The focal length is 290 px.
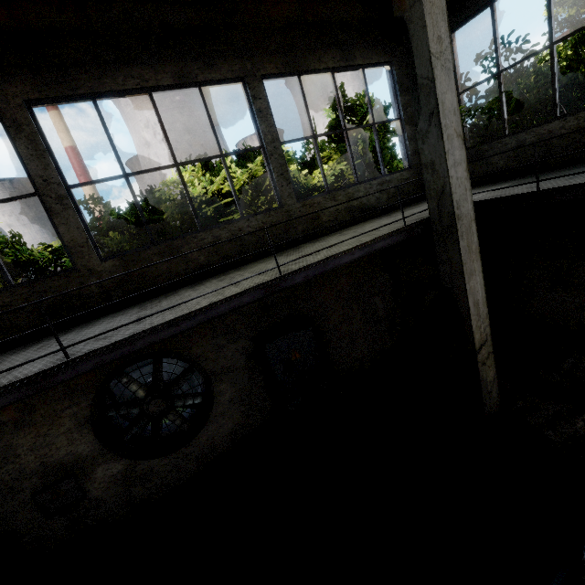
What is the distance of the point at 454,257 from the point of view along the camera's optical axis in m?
4.88

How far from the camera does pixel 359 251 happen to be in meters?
4.63

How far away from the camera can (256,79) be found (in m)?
5.99

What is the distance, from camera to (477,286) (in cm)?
503

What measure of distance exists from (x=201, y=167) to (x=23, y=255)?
8.31 metres

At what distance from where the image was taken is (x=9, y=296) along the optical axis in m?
4.69

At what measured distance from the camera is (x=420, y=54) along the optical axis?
4148mm

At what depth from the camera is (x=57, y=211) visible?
15.9 ft

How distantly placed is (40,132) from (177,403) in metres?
5.30

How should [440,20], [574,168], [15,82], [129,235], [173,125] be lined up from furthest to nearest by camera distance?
[173,125] > [129,235] > [574,168] > [15,82] > [440,20]

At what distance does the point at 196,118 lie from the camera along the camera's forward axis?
67125 mm

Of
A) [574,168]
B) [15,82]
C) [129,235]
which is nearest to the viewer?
[15,82]

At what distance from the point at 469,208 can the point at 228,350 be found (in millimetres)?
5233

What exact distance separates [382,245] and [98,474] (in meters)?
6.68

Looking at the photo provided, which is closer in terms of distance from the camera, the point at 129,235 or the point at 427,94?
the point at 427,94

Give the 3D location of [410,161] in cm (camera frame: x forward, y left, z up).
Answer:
(802, -324, 359)

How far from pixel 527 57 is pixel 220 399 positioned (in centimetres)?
937

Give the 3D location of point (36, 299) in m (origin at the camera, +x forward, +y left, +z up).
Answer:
(4.84, 4.24, -0.11)

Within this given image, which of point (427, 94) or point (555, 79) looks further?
point (555, 79)

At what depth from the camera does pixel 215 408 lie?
6.36m

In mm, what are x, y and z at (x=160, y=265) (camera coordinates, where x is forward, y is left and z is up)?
(5590, 2524, 515)

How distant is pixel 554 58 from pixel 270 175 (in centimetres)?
576

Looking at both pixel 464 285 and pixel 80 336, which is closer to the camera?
pixel 80 336
